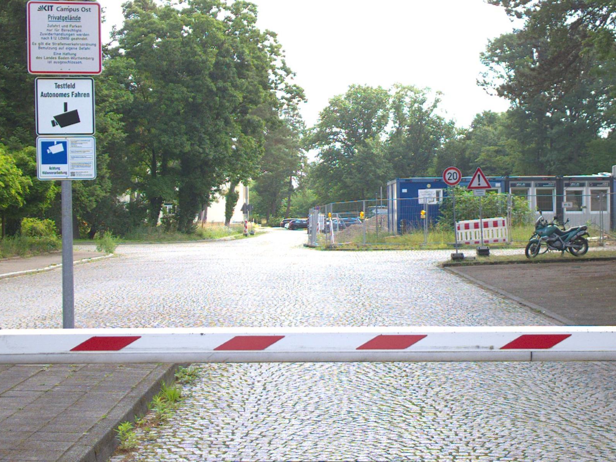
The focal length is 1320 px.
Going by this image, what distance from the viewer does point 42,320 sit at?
1909 centimetres

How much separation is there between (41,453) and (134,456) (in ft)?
2.76

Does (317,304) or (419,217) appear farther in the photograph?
(419,217)

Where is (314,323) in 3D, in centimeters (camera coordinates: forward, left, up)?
(1890, -10, -131)

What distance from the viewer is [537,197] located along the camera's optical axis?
57268 millimetres

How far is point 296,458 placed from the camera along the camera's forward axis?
28.0 ft

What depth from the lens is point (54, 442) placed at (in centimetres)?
803

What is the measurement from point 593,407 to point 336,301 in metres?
12.1

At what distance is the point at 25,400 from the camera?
31.9ft

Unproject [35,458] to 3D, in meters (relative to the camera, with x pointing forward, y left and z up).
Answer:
(7.53, 1.55, -1.29)

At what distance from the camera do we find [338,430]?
9.84 meters

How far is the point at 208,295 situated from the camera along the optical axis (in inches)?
968

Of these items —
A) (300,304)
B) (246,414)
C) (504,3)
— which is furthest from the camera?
(504,3)

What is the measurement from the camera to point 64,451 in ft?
25.5

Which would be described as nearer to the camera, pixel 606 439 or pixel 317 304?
pixel 606 439

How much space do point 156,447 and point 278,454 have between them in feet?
2.83

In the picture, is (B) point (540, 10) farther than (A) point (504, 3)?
No

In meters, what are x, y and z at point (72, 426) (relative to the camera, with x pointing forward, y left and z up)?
(8.64, 1.54, -1.27)

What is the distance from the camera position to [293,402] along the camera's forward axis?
11.2 m

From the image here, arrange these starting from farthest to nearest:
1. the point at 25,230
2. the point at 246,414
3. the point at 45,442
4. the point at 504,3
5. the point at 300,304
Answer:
1. the point at 25,230
2. the point at 504,3
3. the point at 300,304
4. the point at 246,414
5. the point at 45,442

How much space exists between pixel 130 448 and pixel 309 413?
7.92 ft

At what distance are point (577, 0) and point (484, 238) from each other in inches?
535

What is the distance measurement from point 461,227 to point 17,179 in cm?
2040
